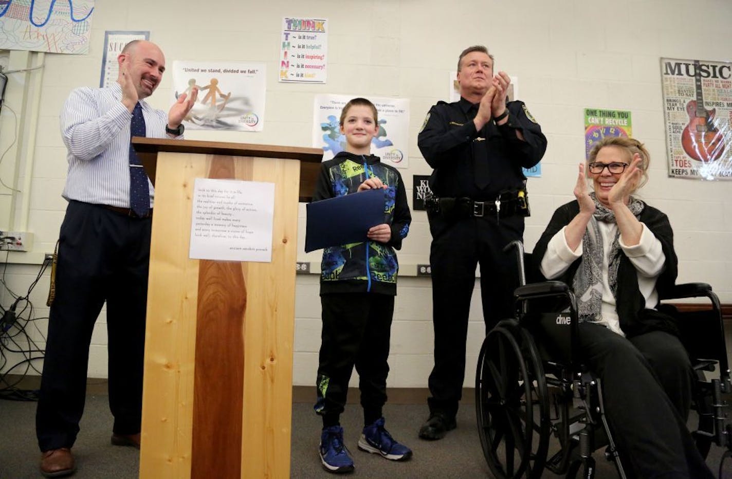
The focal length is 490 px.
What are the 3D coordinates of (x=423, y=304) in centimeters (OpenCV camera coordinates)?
(35, 39, 294)

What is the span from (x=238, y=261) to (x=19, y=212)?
95.8 inches

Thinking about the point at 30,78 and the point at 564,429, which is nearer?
the point at 564,429

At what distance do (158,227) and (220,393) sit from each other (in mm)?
413

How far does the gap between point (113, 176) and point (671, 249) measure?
2003 mm

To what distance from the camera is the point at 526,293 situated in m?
1.52

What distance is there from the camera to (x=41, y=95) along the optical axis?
2938 millimetres

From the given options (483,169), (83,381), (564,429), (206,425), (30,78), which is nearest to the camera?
(206,425)

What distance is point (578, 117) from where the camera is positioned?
3125 mm

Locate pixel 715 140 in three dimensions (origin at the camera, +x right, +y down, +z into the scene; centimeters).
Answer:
(229, -65, 320)

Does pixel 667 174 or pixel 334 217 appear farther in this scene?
pixel 667 174

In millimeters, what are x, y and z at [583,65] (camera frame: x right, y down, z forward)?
(1410, -1133, 3166)

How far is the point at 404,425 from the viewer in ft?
7.69

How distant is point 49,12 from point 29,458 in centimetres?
260

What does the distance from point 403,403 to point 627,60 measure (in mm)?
2628

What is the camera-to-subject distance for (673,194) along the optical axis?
313cm

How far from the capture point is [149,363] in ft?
3.63

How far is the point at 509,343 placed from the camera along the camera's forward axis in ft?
5.25

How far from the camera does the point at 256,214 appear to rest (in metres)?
1.18

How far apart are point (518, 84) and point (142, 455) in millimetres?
2890

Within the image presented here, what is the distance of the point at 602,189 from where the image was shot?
1.81 m

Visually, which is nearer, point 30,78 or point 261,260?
point 261,260

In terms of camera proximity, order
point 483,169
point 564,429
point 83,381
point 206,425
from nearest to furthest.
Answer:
point 206,425 → point 564,429 → point 83,381 → point 483,169
